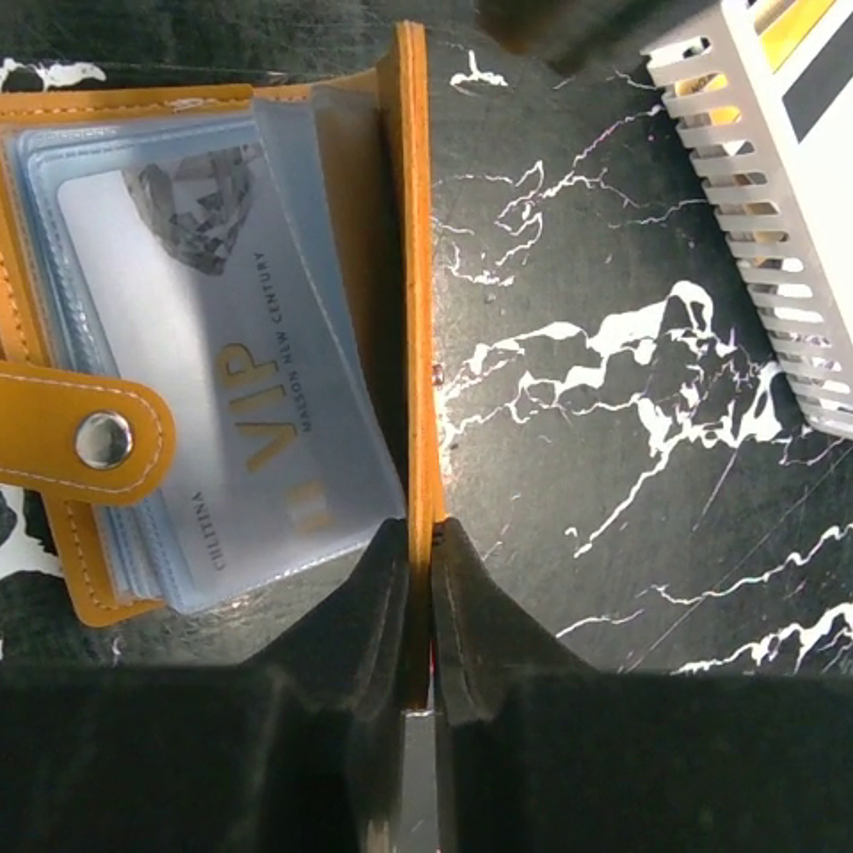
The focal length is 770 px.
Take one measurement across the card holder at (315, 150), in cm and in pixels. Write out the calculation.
Physical size ≈ 10.1 cm
Edge pixels: (170, 89), (238, 592)
Size in pixels = √((238 − 170)² + (592 − 89)²) = 508 px
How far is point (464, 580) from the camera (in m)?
0.11
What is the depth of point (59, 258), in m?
0.14
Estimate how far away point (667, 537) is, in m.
0.25
